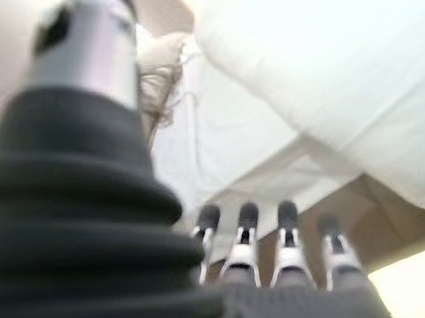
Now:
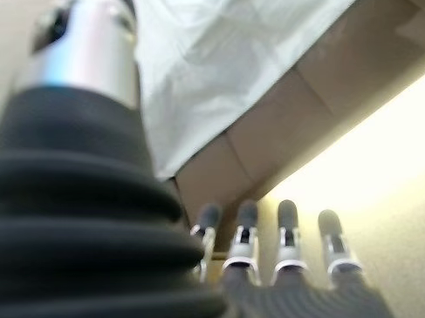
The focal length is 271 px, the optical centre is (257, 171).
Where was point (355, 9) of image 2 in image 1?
[340, 192]
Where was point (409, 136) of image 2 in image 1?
[392, 307]
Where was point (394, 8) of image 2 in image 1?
[369, 204]
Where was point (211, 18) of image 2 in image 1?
[226, 178]
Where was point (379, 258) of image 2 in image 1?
out of view
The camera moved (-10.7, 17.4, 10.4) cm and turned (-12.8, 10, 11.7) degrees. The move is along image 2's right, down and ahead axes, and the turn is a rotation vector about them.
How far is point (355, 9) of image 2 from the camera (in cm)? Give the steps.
In image 1: (340, 192)
Lens distortion: too large to triangulate
Depth by eye ≈ 49.5 cm
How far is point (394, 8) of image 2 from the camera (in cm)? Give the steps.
In image 1: (369, 204)
Lens distortion: too large to triangulate
Depth by eye ≈ 46.1 cm
